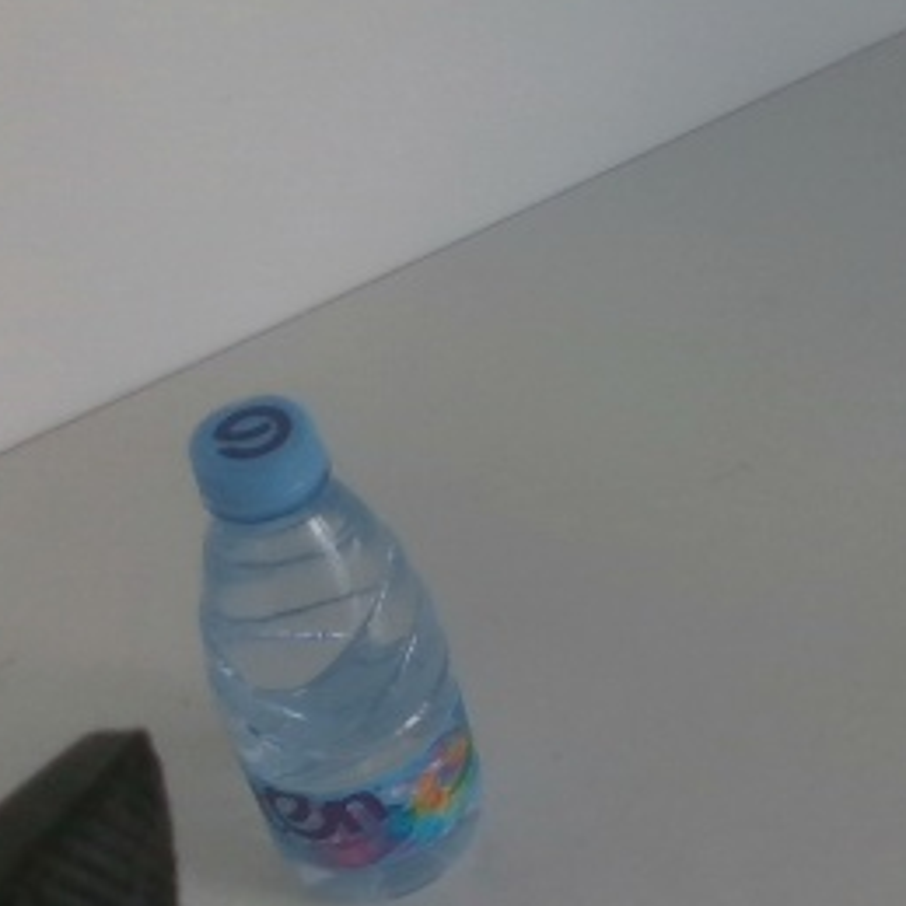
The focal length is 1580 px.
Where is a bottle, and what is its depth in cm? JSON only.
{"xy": [320, 624], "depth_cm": 42.3}
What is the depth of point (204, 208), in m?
0.659
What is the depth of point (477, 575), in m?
0.579
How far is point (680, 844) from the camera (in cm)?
48.0
